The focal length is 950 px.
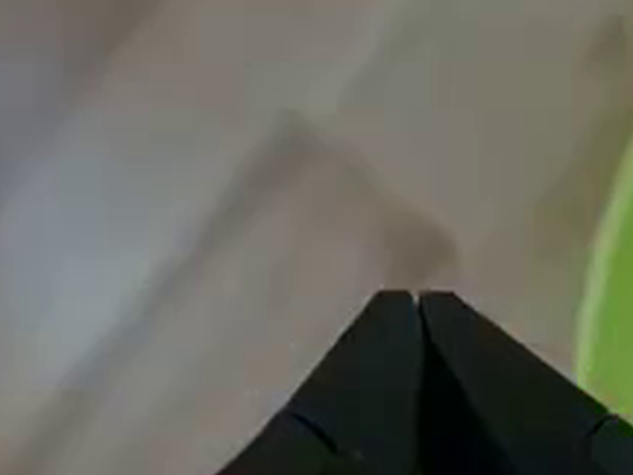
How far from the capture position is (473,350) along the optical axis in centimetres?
8.9

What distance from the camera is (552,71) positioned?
0.603ft

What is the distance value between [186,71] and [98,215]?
0.112 feet

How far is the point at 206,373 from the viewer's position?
20.2 cm

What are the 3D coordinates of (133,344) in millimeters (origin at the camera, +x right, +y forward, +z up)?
(-38, 200, -22)

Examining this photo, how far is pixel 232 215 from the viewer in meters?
0.192

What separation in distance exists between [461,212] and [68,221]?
0.079 m

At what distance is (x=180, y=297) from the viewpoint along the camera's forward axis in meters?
0.197

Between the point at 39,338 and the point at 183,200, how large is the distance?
0.139ft

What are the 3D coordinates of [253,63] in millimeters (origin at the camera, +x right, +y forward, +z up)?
(-12, 183, 34)

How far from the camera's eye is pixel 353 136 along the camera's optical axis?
0.187 metres

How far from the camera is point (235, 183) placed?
0.190m

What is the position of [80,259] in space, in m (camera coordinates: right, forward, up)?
(-0.048, 0.194, -0.004)

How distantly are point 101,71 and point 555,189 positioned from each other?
93 millimetres

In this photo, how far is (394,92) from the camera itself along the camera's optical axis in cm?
18.5

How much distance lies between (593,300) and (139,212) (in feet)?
0.310

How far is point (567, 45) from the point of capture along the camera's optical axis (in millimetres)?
182
